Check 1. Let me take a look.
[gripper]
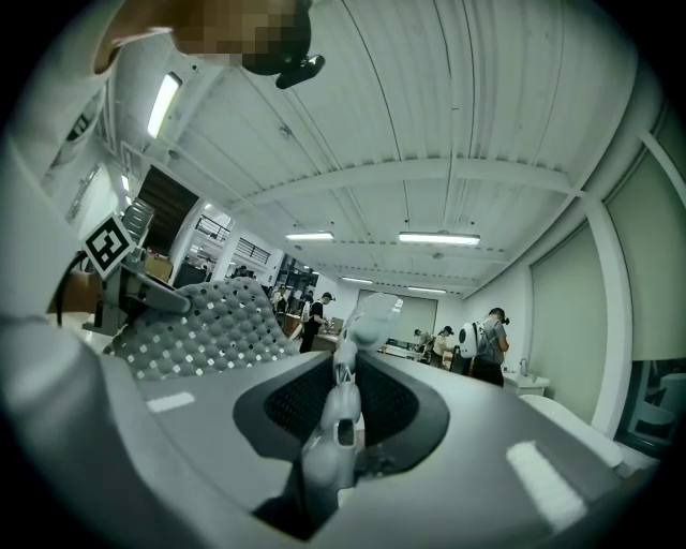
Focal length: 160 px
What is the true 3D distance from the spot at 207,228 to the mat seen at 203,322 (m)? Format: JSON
{"answer_m": 5.23}
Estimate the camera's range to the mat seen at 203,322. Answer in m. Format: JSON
{"answer_m": 0.22}
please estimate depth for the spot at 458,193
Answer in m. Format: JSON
{"answer_m": 1.62}
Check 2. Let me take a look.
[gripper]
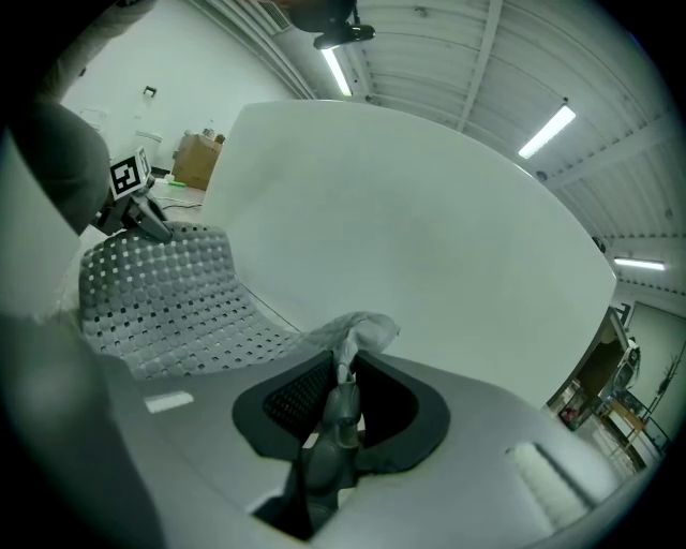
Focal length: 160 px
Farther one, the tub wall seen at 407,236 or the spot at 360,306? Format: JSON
{"answer": "spot at 360,306"}
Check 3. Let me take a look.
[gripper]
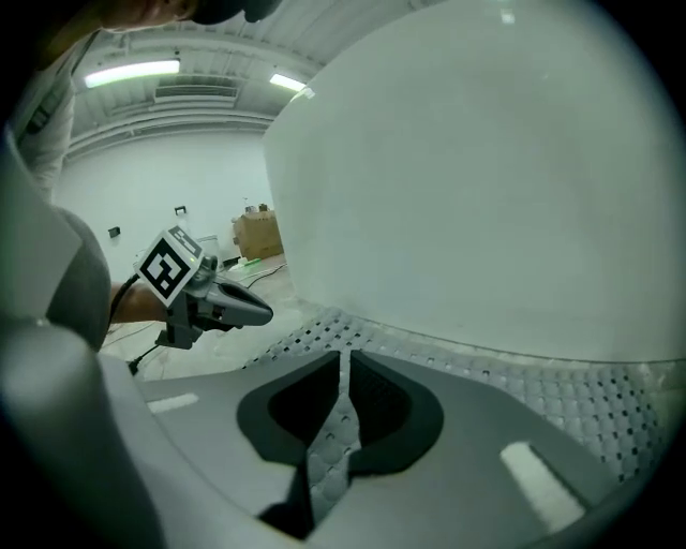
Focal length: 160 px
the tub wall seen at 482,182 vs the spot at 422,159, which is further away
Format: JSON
{"answer": "spot at 422,159"}
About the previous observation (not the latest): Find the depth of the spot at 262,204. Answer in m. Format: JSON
{"answer_m": 0.38}
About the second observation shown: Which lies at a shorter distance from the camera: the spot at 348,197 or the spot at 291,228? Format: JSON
{"answer": "spot at 348,197"}
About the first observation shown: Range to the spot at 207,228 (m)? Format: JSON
{"answer_m": 3.71}
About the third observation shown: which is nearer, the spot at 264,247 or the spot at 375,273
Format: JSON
{"answer": "spot at 375,273"}
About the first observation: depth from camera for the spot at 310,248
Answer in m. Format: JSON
{"answer_m": 4.27}
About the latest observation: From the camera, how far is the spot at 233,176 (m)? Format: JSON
{"answer_m": 2.10}
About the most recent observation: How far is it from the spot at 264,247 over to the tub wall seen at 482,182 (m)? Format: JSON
{"answer_m": 2.22}
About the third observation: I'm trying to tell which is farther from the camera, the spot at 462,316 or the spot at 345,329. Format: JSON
{"answer": "spot at 345,329"}
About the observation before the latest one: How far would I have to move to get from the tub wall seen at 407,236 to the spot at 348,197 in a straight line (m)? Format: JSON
{"answer_m": 0.14}
